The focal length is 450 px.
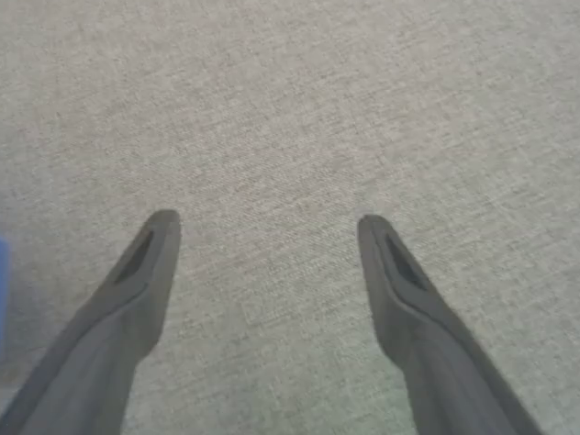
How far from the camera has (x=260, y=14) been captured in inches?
7.15

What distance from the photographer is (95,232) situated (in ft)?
0.475

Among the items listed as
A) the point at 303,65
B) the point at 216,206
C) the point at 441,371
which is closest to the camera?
the point at 441,371

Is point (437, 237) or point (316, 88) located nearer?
point (437, 237)

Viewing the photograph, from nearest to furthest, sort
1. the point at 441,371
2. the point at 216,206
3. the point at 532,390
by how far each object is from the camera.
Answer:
the point at 441,371 → the point at 532,390 → the point at 216,206

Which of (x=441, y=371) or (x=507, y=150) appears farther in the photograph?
(x=507, y=150)

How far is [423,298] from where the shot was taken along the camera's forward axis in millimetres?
84

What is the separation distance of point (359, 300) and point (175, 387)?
5.7 centimetres

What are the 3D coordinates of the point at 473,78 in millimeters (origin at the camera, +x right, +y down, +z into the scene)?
(66, -50, 166)

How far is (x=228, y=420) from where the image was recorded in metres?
0.122

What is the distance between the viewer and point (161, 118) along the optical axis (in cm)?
16.3

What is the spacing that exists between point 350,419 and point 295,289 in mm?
37

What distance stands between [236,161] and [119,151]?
4.3 cm

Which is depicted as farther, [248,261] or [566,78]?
[566,78]

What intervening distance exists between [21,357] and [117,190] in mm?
58

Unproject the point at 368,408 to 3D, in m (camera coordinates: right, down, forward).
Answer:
(0.020, 0.050, 0.125)

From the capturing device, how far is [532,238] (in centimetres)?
14.3

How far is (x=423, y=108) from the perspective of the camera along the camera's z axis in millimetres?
161

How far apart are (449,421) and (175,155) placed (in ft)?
0.393

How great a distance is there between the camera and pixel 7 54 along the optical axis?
7.12 inches

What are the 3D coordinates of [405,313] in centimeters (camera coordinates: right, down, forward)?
(2.0, 1.7, 8.3)

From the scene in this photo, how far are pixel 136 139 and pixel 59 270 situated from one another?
0.052 m

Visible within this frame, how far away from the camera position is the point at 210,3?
0.186m
